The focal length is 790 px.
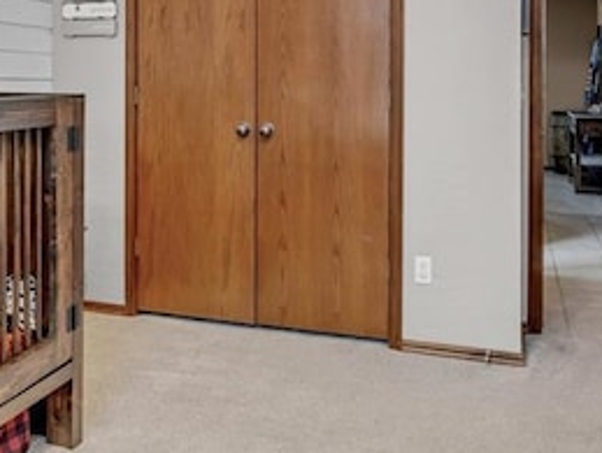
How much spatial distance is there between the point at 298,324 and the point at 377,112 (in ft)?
3.36

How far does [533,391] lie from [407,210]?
843mm

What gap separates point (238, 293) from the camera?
378cm

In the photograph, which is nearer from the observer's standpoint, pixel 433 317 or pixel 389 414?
pixel 389 414

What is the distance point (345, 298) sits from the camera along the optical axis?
363cm

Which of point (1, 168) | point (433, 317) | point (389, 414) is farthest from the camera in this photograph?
point (433, 317)

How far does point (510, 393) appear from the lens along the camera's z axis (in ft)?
10.2

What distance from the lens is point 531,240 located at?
148 inches

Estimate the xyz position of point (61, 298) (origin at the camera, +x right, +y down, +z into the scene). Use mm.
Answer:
(-727, 212, 2403)

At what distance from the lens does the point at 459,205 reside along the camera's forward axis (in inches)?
135

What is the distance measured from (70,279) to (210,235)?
1.36 meters

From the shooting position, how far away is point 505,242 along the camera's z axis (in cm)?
340

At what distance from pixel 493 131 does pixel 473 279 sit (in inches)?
24.6

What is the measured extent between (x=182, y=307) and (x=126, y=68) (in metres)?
1.18

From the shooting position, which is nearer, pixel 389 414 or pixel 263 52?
pixel 389 414

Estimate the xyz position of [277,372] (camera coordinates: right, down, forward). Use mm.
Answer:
(-103, 553, 3224)

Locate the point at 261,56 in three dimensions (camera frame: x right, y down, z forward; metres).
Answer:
(-0.18, -0.78, 3.55)

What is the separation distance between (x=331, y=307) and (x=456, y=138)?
93cm

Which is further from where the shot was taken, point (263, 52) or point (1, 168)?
point (263, 52)

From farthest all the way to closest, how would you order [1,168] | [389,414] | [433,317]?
[433,317] > [389,414] > [1,168]

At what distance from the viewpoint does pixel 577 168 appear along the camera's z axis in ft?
28.4

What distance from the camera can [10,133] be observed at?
2110 millimetres

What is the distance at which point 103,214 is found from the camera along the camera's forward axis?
3.88 meters
